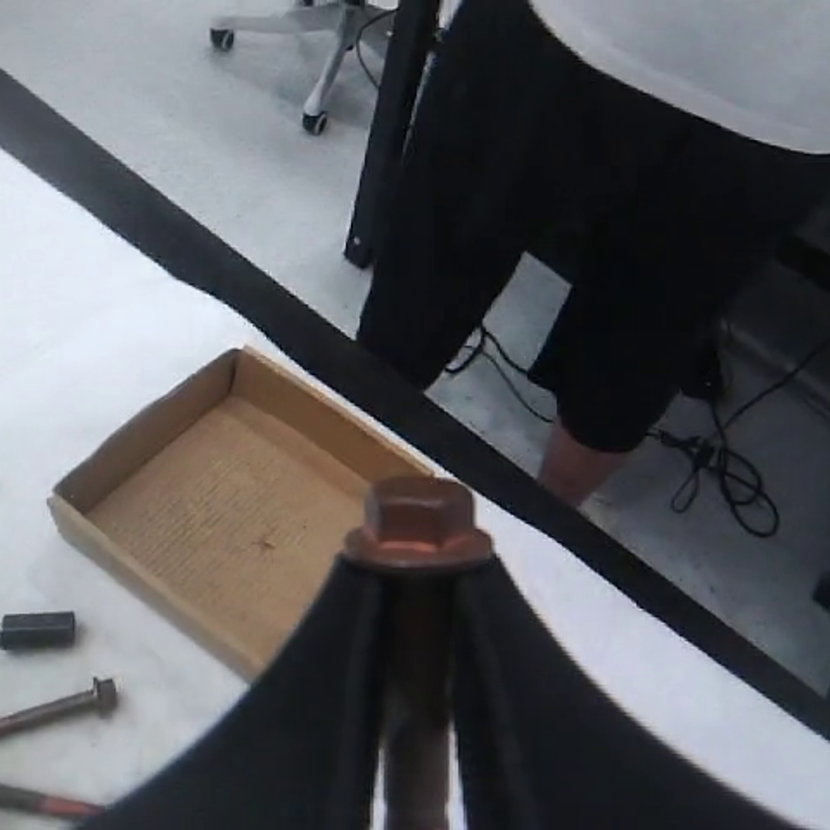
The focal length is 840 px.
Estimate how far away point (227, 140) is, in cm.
181.8
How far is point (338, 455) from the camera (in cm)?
54.6
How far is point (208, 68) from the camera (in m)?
1.963
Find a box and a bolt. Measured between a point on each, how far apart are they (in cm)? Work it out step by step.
Box: pixel (97, 476), depth ~ 47.8 cm
Bolt: pixel (417, 521), depth ~ 11.0 cm
Offset across the image ~ 18.4 cm
Depth offset = 47.8 - 11.0 = 36.8 cm
Total distance = sqrt(offset across the image**2 + depth offset**2) = sqrt(18.4**2 + 36.8**2) = 41.1 cm
